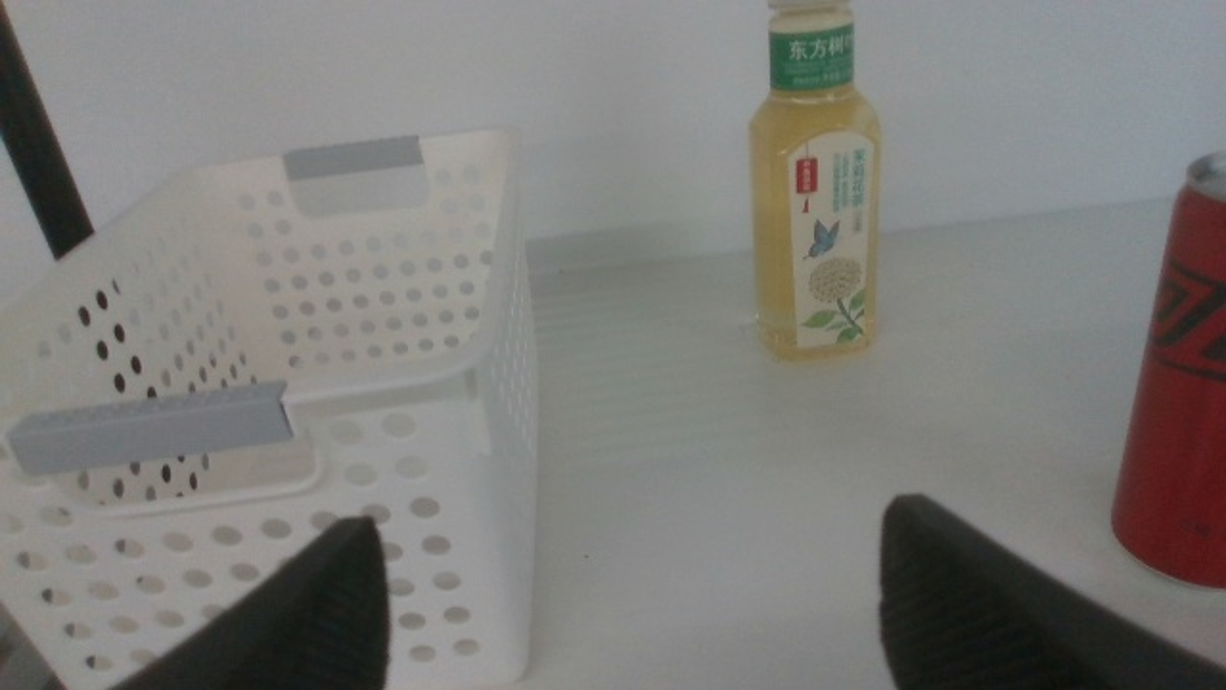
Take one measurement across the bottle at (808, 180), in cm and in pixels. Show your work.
Physical span ~ 6.3 cm
Edge pixels: (753, 180), (878, 180)
Apparent span = 878 - 753 = 125 px
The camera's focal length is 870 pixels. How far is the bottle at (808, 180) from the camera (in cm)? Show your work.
Distance = focal length * physical span / apparent span = 870 * 6.3 / 125 = 43.8 cm
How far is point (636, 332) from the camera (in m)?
0.545
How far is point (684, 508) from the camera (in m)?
0.390
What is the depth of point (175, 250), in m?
0.432
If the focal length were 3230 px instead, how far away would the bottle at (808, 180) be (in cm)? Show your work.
Distance = focal length * physical span / apparent span = 3230 * 6.3 / 125 = 162.8 cm
